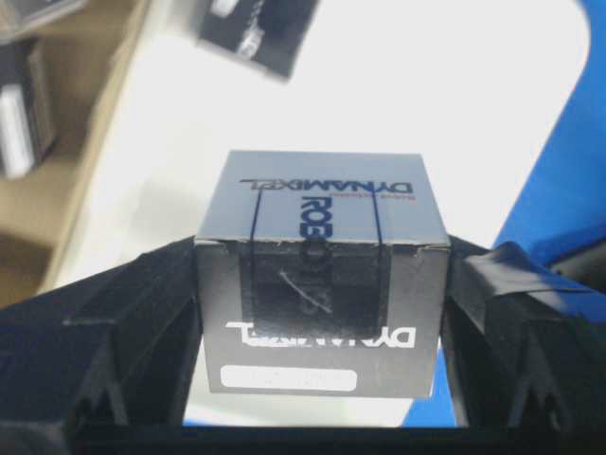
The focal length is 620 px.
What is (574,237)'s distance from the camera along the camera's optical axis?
0.41 metres

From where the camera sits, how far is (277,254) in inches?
5.47

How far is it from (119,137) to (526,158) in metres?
0.24

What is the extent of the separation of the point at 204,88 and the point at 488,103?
170 millimetres

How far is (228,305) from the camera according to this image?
145 millimetres

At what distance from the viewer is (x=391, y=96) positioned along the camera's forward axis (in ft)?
1.17

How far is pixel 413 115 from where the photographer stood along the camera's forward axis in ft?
1.19

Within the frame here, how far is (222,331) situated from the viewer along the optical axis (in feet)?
0.49

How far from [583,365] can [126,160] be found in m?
0.29

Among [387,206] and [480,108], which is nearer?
[387,206]

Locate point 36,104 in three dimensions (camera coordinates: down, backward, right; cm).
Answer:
(-6.5, -30.4, -13.0)

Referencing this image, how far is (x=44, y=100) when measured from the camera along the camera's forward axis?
0.32 metres

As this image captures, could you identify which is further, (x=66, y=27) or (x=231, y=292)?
(x=66, y=27)

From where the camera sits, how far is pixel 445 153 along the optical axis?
14.71 inches

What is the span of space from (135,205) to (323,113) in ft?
0.39

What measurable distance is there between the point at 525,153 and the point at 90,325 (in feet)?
1.11

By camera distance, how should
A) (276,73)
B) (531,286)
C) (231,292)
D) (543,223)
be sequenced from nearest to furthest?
1. (531,286)
2. (231,292)
3. (276,73)
4. (543,223)

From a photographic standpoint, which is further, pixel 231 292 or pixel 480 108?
pixel 480 108

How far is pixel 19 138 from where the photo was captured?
28.5 cm

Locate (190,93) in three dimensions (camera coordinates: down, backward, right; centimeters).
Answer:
(-7.7, -33.3, -5.9)

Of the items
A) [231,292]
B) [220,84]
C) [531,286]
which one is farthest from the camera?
[220,84]

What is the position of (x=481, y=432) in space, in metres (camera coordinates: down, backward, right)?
(0.025, -0.078, 0.023)

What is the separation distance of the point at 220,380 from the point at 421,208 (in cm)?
6.6
